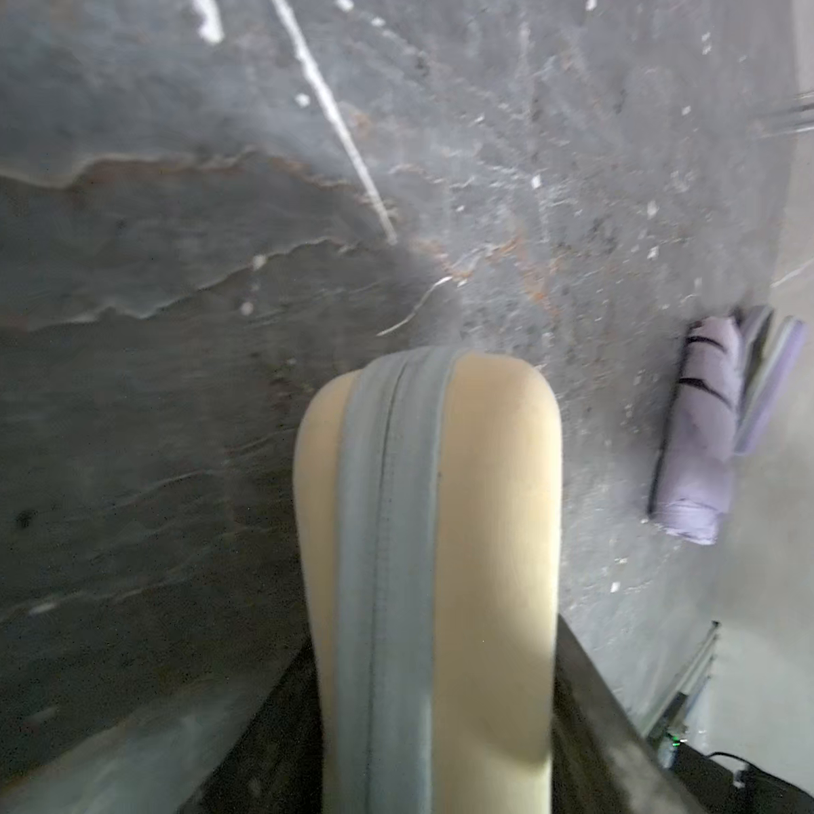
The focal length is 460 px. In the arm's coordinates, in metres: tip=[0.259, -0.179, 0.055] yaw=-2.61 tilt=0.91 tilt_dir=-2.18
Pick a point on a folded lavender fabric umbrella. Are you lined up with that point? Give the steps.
Folded lavender fabric umbrella: pixel (699, 422)
Spot straight below the gripper: (321, 577)
Error right in the image ≈ 0.308 m
Error up in the image ≈ -0.006 m (as if seen from straight overhead; perspective puts the point's pixel above the landing spot)
Image right, in the arm's axes = (cos(yaw), sin(yaw)) = (cos(-2.61), sin(-2.61)) = (-0.862, -0.507)
Image up, in the arm's axes = (-sin(yaw), cos(yaw)) = (0.507, -0.862)
Move = error right × image right + error up × image up = 0.308 × (-0.862, -0.507) + (-0.006) × (0.507, -0.862) = (-0.269, -0.151) m
Goal = tip + move = (0.259, -0.179) + (-0.269, -0.151) = (-0.010, -0.330) m
Length of the move = √((-0.269)² + (-0.151)²) = 0.308 m
Lined up (within 0.02 m)? 0.308 ≥ 0.02, so no
